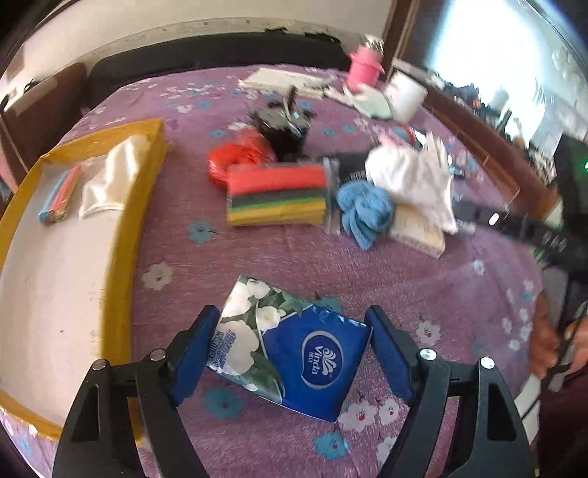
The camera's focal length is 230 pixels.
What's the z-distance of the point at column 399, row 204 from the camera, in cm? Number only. 20.7
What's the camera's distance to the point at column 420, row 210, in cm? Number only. 20.5
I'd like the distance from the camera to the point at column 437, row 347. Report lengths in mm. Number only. 148
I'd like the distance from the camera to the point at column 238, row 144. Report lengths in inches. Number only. 7.9
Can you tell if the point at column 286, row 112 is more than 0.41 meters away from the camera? No
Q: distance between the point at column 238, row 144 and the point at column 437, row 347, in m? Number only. 0.258
